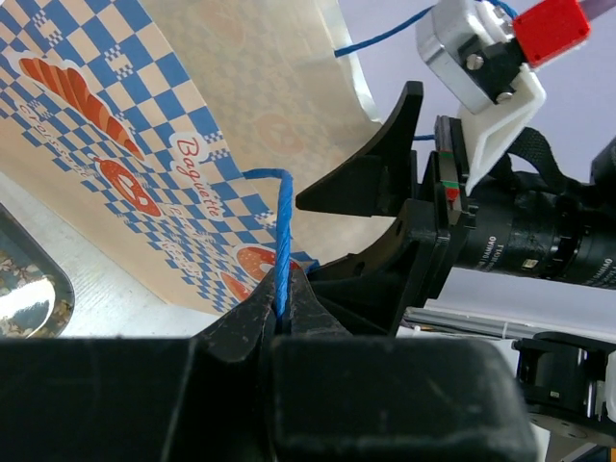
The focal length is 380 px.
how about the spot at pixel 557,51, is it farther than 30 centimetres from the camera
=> No
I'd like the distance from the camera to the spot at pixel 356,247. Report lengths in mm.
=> 351
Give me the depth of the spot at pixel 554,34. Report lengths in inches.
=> 5.3
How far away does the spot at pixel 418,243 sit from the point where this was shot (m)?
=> 0.152
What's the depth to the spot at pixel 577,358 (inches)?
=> 15.1
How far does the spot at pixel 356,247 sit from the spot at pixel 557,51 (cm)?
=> 23.3
